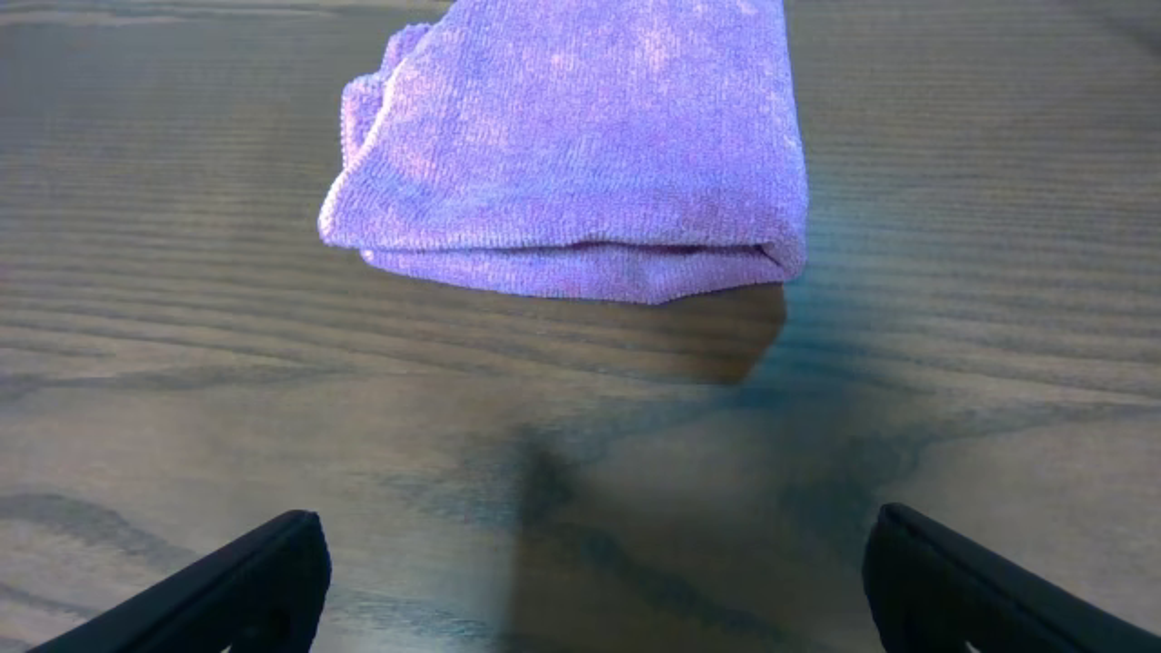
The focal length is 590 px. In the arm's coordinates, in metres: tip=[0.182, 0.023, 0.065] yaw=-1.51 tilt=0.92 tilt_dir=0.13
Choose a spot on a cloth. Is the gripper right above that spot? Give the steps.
Cloth: pixel (574, 164)
Spot straight below the gripper: (604, 570)
Error right in the picture ≈ -0.007 m
Error up in the picture ≈ 0.115 m
Picture right, in the arm's axes = (cos(yaw), sin(yaw)) = (cos(-1.51), sin(-1.51)) = (0.061, -0.998)
Picture up, in the arm's axes = (-sin(yaw), cos(yaw)) = (0.998, 0.061)
Move = error right × picture right + error up × picture up = -0.007 × (0.061, -0.998) + 0.115 × (0.998, 0.061) = (0.114, 0.014) m
New position = tip + move = (0.182, 0.023) + (0.114, 0.014) = (0.296, 0.037) m
Length of the move = √(0.114² + 0.014²) = 0.115 m
Lined up (within 0.02 m)? 0.115 ≥ 0.02, so no
